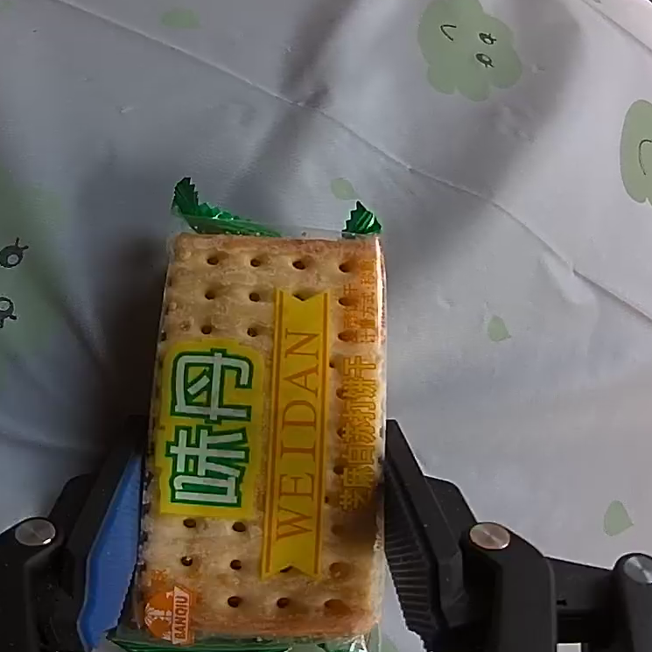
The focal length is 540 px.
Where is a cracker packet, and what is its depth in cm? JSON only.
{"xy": [261, 556], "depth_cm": 9.3}
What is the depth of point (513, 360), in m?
0.14
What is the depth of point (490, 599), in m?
0.06
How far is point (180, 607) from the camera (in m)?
0.09
